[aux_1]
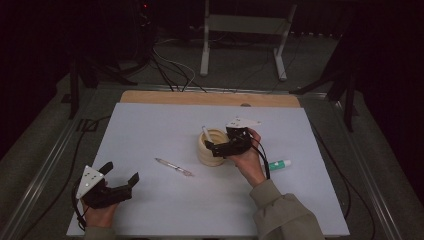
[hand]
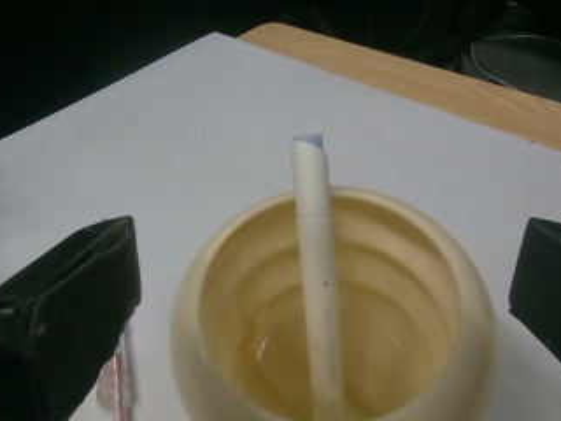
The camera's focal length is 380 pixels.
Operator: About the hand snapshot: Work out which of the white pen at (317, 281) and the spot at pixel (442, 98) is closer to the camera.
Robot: The white pen at (317, 281).
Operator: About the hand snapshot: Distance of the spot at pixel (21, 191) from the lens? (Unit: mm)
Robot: 328 mm.
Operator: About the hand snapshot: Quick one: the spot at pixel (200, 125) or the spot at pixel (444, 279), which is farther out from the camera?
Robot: The spot at pixel (200, 125).
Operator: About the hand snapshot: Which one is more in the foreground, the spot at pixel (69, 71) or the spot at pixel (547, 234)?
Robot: The spot at pixel (547, 234).
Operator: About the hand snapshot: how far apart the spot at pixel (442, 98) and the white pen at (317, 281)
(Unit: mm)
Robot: 315 mm.
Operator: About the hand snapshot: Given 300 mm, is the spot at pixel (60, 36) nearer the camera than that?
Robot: No.
